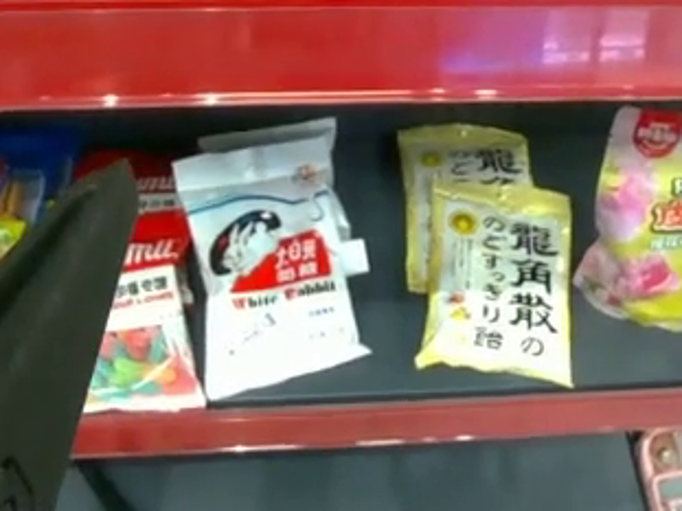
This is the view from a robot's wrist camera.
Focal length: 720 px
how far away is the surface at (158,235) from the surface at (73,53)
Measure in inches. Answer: roughly 15.5 inches
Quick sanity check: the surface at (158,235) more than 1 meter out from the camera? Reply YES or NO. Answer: NO.
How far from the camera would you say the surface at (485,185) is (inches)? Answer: About 27.6 inches.
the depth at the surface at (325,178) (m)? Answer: It's 0.668 meters away.
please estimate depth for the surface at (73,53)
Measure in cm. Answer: I'd say 25.6 centimeters.
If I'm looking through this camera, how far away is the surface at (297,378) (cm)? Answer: Maybe 61.5 centimeters.
